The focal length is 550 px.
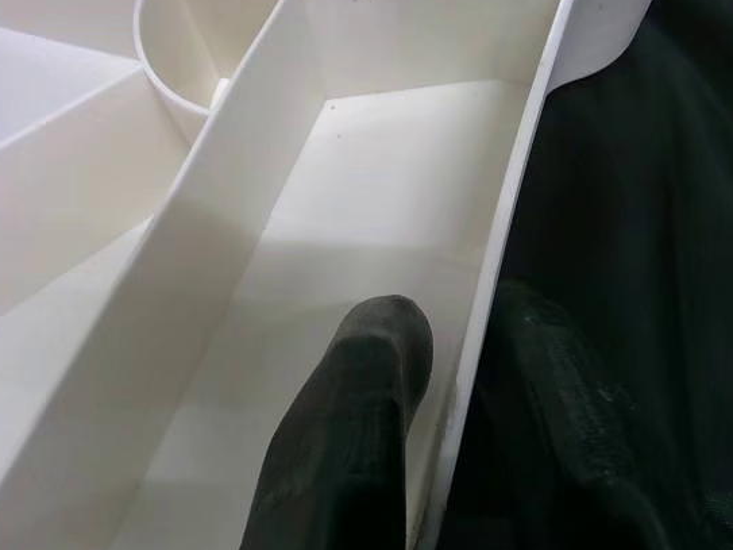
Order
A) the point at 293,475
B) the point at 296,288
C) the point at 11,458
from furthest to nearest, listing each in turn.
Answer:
the point at 296,288
the point at 11,458
the point at 293,475

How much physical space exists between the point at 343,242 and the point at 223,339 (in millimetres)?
37

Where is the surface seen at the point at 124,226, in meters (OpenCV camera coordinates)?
(-0.065, -0.013, 0.150)

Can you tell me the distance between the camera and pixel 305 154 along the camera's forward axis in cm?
15.2

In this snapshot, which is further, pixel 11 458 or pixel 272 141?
pixel 272 141

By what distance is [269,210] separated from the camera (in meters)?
0.14

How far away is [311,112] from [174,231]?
5.8 centimetres

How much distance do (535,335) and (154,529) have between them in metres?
0.09

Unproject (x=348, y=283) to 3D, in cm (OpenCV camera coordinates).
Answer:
(-0.4, 0.2, 13.2)

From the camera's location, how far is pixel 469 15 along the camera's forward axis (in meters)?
0.14

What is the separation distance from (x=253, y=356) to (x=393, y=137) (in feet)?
0.23

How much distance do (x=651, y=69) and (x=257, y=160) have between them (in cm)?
10.9

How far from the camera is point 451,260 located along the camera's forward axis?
128 millimetres

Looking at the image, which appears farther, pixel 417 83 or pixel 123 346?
pixel 417 83

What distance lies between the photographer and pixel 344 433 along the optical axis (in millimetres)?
62

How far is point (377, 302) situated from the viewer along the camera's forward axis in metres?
0.10

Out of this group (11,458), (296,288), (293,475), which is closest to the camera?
(293,475)

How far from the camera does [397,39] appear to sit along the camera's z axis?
14.5 centimetres

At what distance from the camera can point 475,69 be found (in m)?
0.15

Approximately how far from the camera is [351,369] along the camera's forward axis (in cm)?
6.9

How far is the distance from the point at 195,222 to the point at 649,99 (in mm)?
121

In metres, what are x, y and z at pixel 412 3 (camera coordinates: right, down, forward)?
(0.012, -0.069, 0.138)
